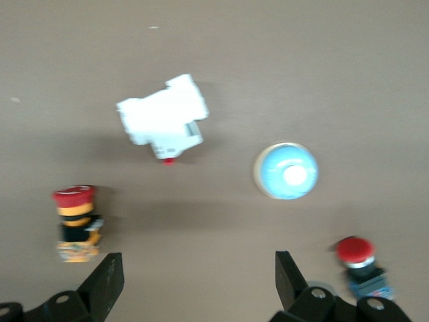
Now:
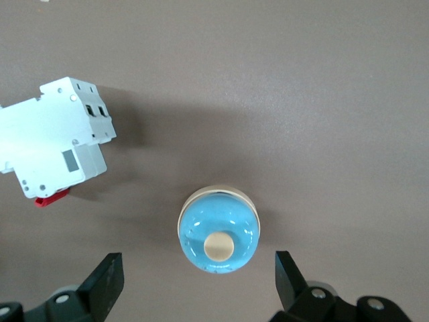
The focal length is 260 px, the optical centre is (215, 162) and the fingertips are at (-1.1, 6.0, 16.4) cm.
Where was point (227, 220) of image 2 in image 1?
[296, 159]
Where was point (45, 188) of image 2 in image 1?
[174, 150]
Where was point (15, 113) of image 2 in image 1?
[150, 101]
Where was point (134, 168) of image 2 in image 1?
[219, 136]
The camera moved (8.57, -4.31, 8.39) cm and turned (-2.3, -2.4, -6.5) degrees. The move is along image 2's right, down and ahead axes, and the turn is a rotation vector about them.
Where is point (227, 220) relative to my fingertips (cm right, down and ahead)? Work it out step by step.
Match in image 1: (296, 159)
Lens distortion: small
Corrected for the turn = (296, 159) rotated by (2.3, 2.4, 6.5) degrees = (309, 158)
Disparity in x = 309 - 227 = 82 px
Pixels from centre = 309 - 215 = 94 px
Depth = (focal length × move right - pixels from centre × move ahead) / disparity = (260 × 8.57 - 94 × 8.39) / 82 = (2228.2 - 788.66) / 82 = 1439.54 / 82 = 17.6 cm
Right of the camera = (x - centre x) × depth / focal length = (227 - 215) × 17.6 / 260 = 0.8 cm
Down from the camera = (y - centre y) × depth / focal length = (220 - 162) × 17.6 / 260 = 3.9 cm
Offset = (right, down, depth) - fingertips = (0.8, 3.9, 17.6) - (-1.1, 6.0, 16.4) = (1.9, -2.1, 1.2) cm
Would the fingertips close on that exact spot? no
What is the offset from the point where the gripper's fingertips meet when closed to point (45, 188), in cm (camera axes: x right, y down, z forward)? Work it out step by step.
Match in image 1: (174, 150)
Lens distortion: small
Corrected for the turn = (174, 150) rotated by (2.3, 2.4, 6.5) degrees = (187, 136)
Disparity in x = 187 - 45 = 142 px
Pixels from centre = 187 - 215 = -28 px
Depth = (focal length × move right - pixels from centre × move ahead) / disparity = (260 × 8.57 - (-28) × 8.39) / 142 = (2228.2 - (-234.92)) / 142 = 2463.12 / 142 = 17.3 cm
Right of the camera = (x - centre x) × depth / focal length = (45 - 215) × 17.3 / 260 = -11.3 cm
Down from the camera = (y - centre y) × depth / focal length = (188 - 162) × 17.3 / 260 = 1.7 cm
Offset = (right, down, depth) - fingertips = (-11.3, 1.7, 17.3) - (-1.1, 6.0, 16.4) = (-10.2, -4.3, 0.9) cm
Would the fingertips close on that exact spot? no
